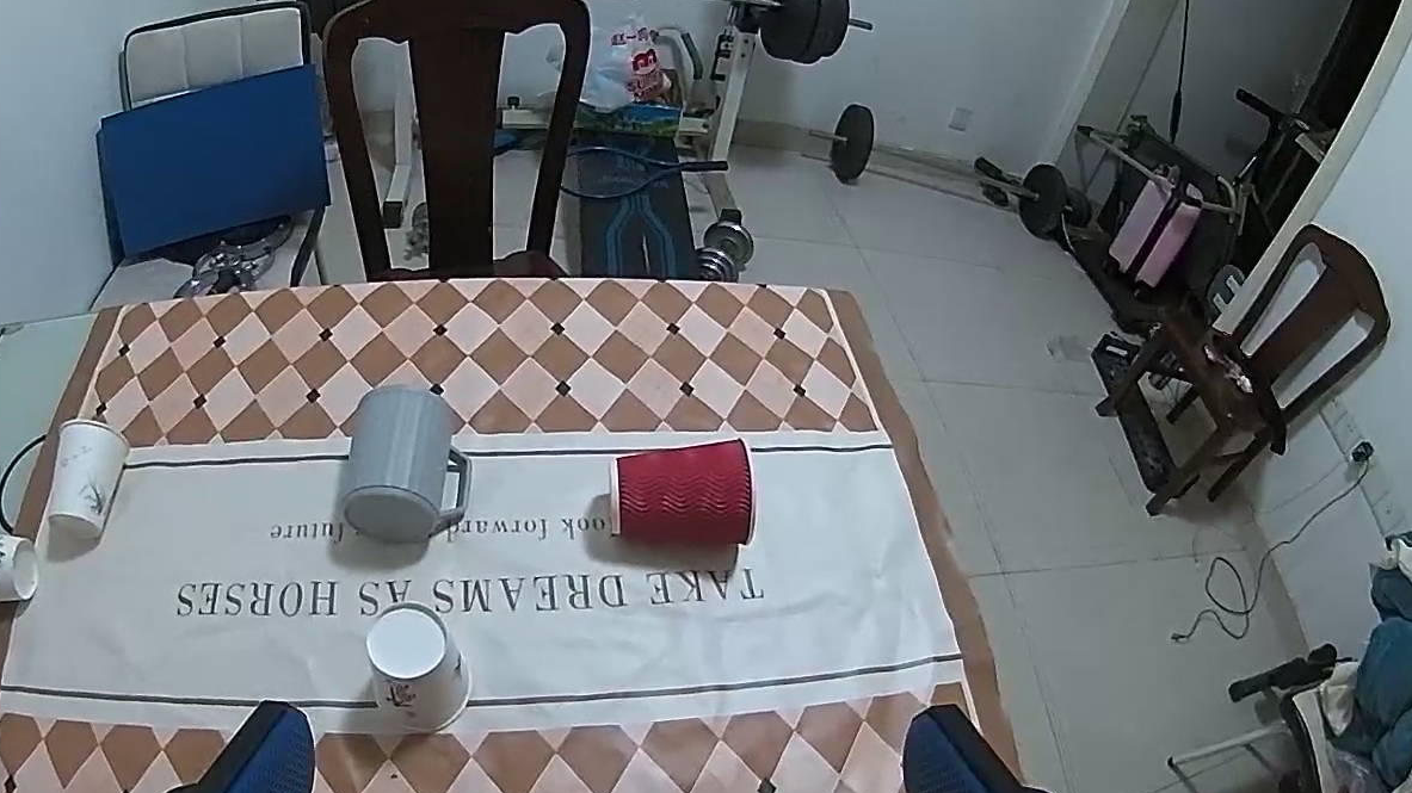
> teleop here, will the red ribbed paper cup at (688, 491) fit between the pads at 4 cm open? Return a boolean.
False
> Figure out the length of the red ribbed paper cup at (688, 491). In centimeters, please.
I'd put the red ribbed paper cup at (688, 491) at 10.0 cm.
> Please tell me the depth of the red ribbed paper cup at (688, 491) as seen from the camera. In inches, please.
Close to 20.3 in.
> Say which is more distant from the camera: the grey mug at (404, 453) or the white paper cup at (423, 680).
The grey mug, I'd say.
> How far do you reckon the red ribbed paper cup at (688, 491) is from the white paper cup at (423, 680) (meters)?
They're about 0.224 m apart.
